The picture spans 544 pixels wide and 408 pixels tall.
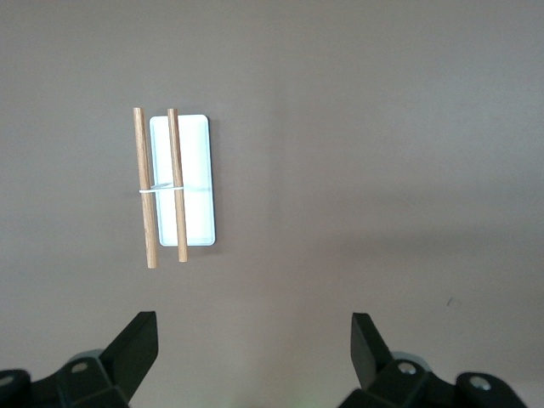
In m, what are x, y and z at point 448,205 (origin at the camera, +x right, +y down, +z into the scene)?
(0.319, -0.004, 0.601)

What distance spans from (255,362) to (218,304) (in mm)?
142

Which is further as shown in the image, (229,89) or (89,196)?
(89,196)

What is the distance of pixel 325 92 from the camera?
1.909ft

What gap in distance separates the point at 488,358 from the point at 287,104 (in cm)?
62.5

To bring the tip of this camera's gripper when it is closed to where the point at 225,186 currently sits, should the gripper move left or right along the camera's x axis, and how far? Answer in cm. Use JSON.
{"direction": "left", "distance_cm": 8.1}

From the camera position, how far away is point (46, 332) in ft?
2.202

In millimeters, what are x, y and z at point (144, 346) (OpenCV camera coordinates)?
(-55, 58, 138)

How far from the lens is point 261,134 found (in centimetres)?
59.7

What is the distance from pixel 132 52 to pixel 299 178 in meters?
0.376

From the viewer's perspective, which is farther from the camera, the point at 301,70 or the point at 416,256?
the point at 416,256

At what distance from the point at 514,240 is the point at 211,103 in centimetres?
61.2

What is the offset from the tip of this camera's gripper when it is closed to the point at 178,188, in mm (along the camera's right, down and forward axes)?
(-137, -92, 344)

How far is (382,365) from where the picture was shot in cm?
11.3

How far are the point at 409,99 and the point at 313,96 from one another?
0.555 feet

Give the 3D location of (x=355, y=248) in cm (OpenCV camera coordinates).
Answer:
(15.3, 7.7, 62.0)

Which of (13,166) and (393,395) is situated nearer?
(393,395)

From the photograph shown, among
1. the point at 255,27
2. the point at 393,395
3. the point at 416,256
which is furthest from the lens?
the point at 416,256

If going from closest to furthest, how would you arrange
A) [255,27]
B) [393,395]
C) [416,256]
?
[393,395], [255,27], [416,256]

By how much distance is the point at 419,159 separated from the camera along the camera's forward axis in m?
0.592

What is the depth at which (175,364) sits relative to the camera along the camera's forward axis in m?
0.671

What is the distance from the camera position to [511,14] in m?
0.551

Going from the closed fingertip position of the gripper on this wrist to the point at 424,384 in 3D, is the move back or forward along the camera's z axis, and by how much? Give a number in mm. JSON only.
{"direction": "back", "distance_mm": 66}

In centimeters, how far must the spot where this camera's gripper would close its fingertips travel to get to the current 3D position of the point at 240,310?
50.7

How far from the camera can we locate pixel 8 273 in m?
0.655

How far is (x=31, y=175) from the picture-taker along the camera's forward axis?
0.625 m

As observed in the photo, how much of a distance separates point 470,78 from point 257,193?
42.4cm
